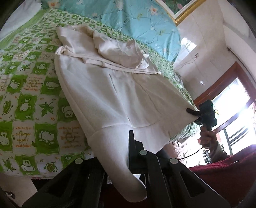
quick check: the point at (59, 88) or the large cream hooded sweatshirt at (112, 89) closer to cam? The point at (59, 88)
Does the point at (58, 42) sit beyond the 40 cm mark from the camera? No
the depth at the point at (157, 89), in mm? Approximately 365 mm
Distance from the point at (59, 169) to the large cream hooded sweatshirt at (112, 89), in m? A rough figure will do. Approximately 0.19 m
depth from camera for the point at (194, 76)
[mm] Approximately 1643 mm
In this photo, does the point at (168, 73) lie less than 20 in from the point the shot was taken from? No
